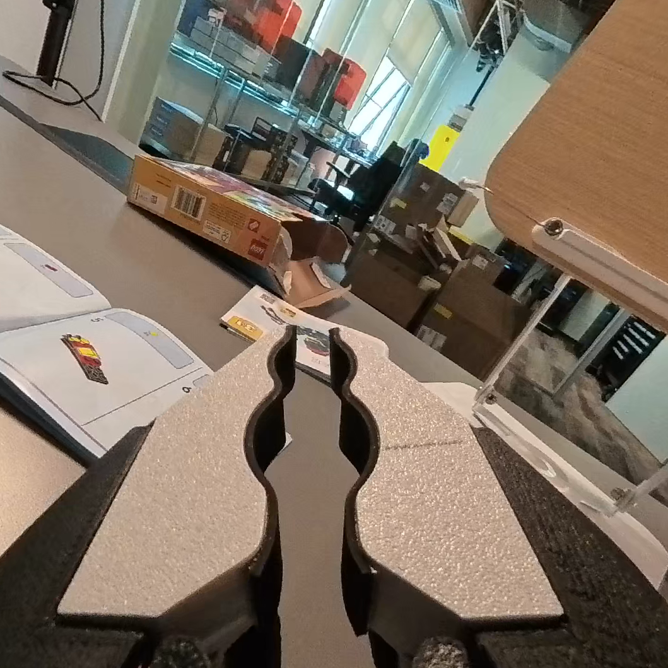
The estimated depth of the cardboard box near (214,217) from the camera is 46.8 cm.
The estimated depth of the surface at (466,295) from the camera is 283.1 cm.
The camera sees the surface at (487,639) at a depth of 6.0 cm.
From the viewpoint of this photo, the surface at (332,238) is 57.2 cm away.
The surface at (491,661) and the surface at (658,292) differ in depth, and the closer of them is the surface at (491,661).
Ranking the surface at (309,236) and the surface at (114,331) by depth, the farther comes out as the surface at (309,236).
The direct distance between the surface at (658,292) and the cardboard box near (214,217) works out to 35.2 cm.
A straight line from the surface at (309,236) to the surface at (466,295) would be 241.7 cm long.
